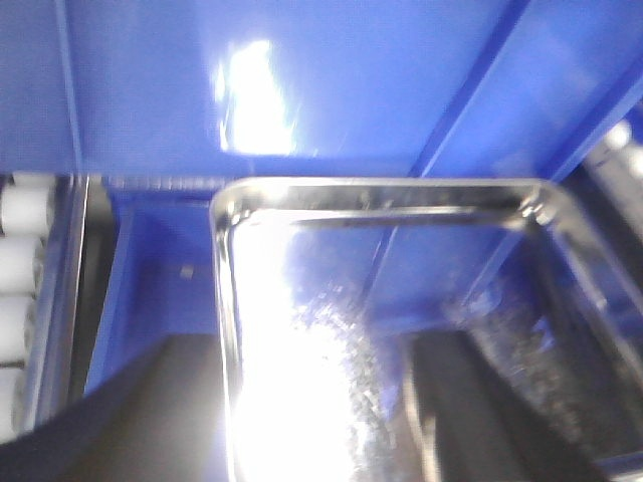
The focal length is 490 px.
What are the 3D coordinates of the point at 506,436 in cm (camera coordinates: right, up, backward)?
(3.1, -3.4, -7.8)

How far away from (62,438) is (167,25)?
0.576 feet

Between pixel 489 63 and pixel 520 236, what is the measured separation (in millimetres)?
138

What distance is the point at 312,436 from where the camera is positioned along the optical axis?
0.941 feet

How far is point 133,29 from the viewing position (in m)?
0.204

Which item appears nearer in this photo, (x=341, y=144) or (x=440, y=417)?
(x=440, y=417)

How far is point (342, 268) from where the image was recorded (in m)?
0.296

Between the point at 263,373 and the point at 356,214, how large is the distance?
0.119 metres

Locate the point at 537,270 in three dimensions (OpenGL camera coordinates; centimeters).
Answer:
(14.8, -3.4, -32.5)

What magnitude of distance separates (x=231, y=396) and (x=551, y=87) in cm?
24.2

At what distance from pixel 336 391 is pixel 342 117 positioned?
0.150 m

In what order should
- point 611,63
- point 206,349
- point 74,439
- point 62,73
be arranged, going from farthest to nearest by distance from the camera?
1. point 611,63
2. point 62,73
3. point 206,349
4. point 74,439

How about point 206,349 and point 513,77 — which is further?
point 513,77

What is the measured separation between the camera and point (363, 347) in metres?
0.282

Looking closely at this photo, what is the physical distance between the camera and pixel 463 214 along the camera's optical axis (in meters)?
0.337

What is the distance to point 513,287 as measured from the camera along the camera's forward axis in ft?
1.030

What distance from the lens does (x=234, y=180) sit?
0.300 metres

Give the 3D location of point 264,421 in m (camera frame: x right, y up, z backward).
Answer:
(-0.021, -0.097, -0.240)

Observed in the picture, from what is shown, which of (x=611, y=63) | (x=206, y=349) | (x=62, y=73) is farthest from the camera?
(x=611, y=63)

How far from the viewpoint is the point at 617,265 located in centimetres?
30.9

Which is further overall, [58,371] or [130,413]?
[58,371]

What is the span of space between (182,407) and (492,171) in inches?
11.61

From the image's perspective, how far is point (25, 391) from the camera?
22.7 centimetres
